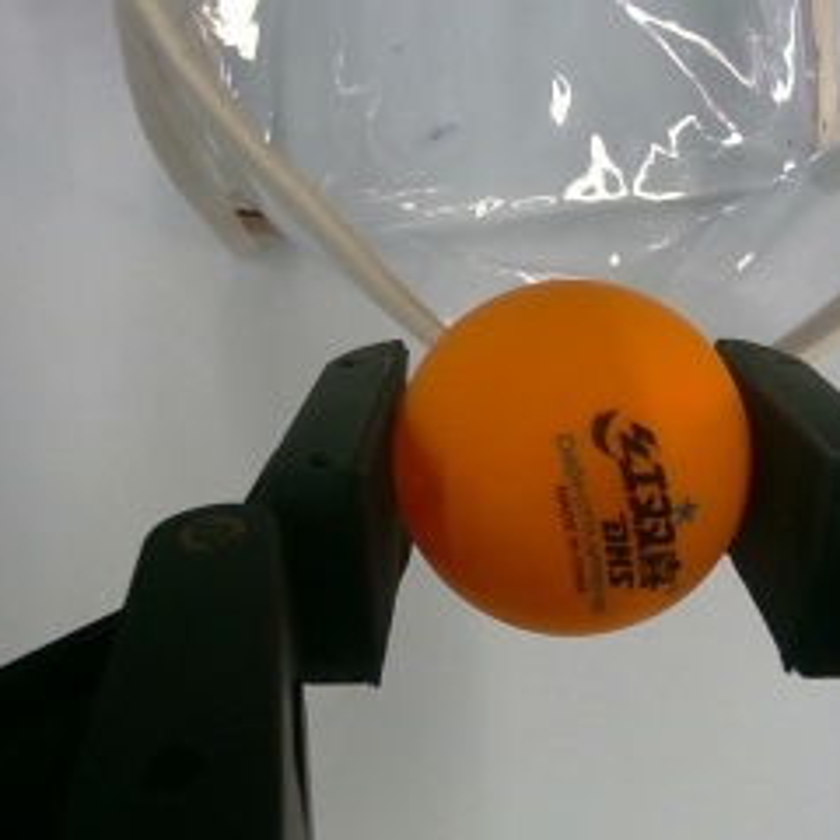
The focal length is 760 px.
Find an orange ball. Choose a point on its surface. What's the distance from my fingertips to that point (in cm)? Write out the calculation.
Where the fingertips would meet: pixel (566, 464), depth ≈ 11.2 cm
Orange ball: pixel (572, 435), depth ≈ 8.1 cm
Ahead = object depth − fingertip depth = 8.1 − 11.2 = -3.1 cm
Right of the fingertips ≈ -0.2 cm
Down from the fingertips ≈ -0.5 cm
Total distance = √(ahead² + right² + down²) = √((-3.1)² + (-0.2)² + (-0.5)²) = 3.1 cm
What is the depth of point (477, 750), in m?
0.348
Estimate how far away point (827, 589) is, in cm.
7.9
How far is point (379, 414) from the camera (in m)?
0.089
